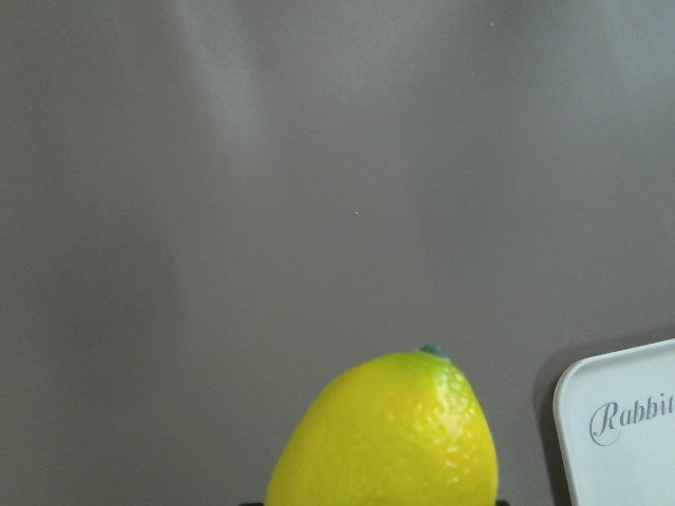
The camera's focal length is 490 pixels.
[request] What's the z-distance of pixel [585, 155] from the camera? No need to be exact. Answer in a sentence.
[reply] The camera is separated from pixel [585, 155] by 15 inches.
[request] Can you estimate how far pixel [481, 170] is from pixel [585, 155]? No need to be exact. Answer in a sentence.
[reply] The distance separating pixel [585, 155] and pixel [481, 170] is roughly 3 inches.
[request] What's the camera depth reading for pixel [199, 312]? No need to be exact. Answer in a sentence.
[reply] The range from the camera to pixel [199, 312] is 12 inches.
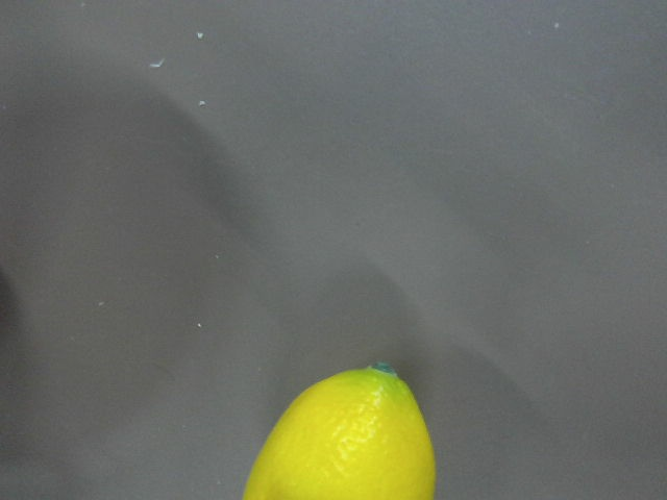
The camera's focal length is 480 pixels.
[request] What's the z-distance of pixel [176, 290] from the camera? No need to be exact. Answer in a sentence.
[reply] The camera is separated from pixel [176, 290] by 9 inches.
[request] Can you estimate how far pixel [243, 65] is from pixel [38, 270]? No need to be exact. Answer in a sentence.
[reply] The distance separating pixel [38, 270] and pixel [243, 65] is roughly 5 inches.
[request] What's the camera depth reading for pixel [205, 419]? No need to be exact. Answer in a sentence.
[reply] The range from the camera to pixel [205, 419] is 8 inches.
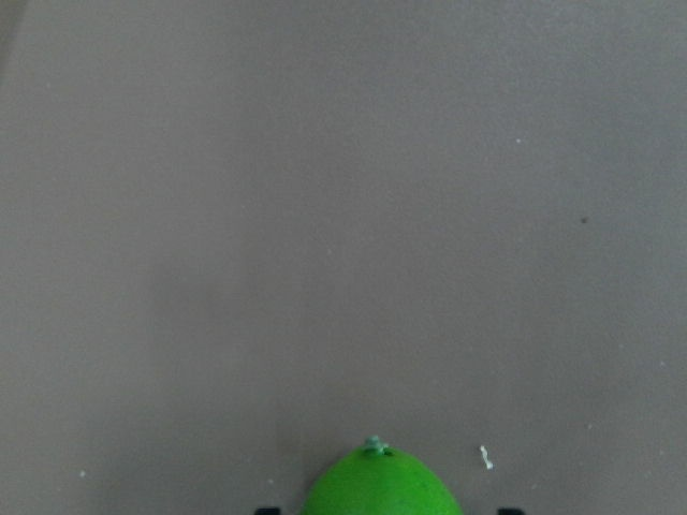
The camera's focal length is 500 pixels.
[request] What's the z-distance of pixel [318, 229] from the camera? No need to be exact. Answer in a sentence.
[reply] The camera is separated from pixel [318, 229] by 6 inches.
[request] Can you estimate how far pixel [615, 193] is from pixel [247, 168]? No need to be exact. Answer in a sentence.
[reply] The distance separating pixel [247, 168] and pixel [615, 193] is roughly 5 inches.
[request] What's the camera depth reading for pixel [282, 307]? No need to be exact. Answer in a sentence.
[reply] The range from the camera to pixel [282, 307] is 6 inches.
